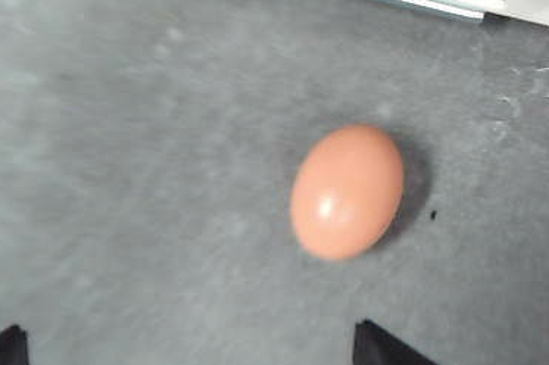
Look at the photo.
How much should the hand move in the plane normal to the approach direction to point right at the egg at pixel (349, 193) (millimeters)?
Shift 63 millimeters right and 27 millimeters down.
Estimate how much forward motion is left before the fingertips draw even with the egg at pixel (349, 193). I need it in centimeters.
Looks like 14.1 centimeters.
